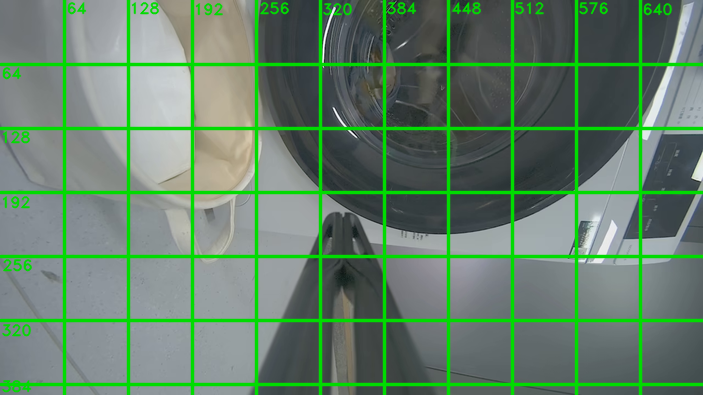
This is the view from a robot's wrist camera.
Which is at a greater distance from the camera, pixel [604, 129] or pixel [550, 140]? Pixel [550, 140]
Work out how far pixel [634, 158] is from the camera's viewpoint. Approximately 30.0 cm
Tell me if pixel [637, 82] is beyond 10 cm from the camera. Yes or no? Yes
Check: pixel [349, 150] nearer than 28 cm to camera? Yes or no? No
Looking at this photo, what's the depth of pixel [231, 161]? Approximately 34.0 cm
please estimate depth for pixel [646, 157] Approximately 29.8 cm
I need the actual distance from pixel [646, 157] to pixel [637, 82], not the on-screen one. Approximately 11.0 cm
